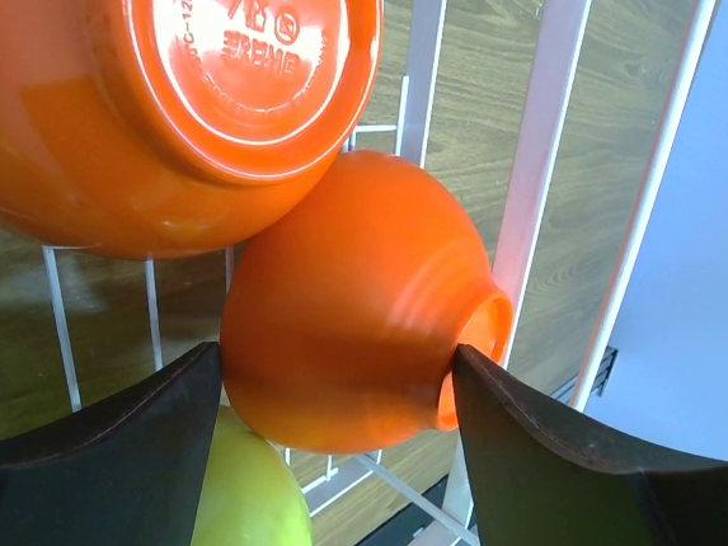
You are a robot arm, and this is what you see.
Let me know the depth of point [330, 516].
about 35.3 cm
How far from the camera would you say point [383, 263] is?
about 12.6 cm
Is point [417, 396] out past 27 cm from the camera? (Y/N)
N
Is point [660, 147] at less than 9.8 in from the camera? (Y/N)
Y
